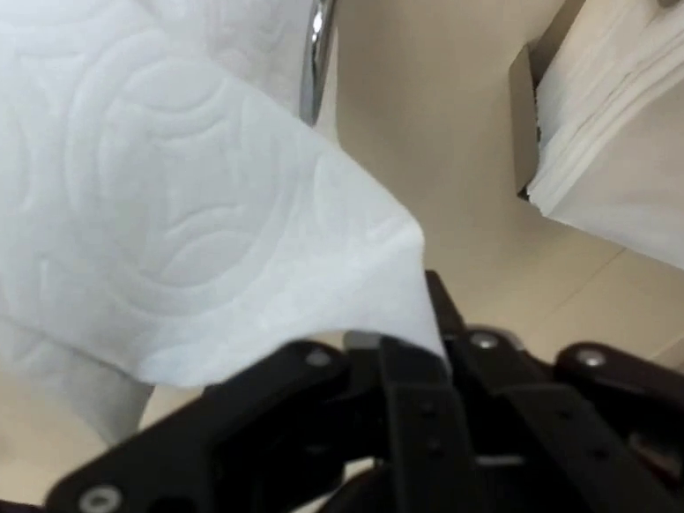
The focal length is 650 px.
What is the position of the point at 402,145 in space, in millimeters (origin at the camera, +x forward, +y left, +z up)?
(476, -43, 81)

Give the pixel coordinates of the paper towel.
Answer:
(189, 190)

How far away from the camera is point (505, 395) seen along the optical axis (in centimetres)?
10.8

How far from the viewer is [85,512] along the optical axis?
0.268 feet

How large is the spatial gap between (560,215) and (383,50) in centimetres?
15.9

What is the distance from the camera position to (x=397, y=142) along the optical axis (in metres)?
0.474

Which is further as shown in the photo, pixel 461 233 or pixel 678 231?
pixel 461 233

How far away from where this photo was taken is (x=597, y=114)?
30.3 cm

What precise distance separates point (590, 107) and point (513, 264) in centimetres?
27.2

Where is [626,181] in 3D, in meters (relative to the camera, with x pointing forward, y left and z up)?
(0.311, -0.131, 0.035)

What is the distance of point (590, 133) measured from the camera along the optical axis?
30.6 centimetres

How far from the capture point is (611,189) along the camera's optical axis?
31.6 centimetres

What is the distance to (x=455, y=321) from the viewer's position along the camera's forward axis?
14.4cm

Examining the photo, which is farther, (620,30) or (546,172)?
(546,172)

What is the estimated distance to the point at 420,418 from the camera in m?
0.098

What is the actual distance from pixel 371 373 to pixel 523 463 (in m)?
0.034

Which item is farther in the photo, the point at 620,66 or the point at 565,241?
the point at 565,241

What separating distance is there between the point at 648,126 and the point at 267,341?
0.221 m
